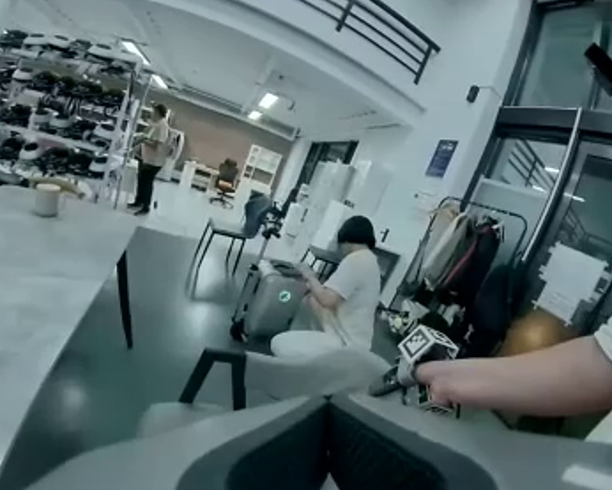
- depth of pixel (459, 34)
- Looks like 2.448 meters.
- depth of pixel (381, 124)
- Looks like 3.509 meters.
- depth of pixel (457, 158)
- Looks like 2.224 meters.
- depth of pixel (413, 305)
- Looks like 2.139 meters.
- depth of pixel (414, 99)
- Looks like 2.884 meters.
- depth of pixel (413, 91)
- Looks like 2.927 meters.
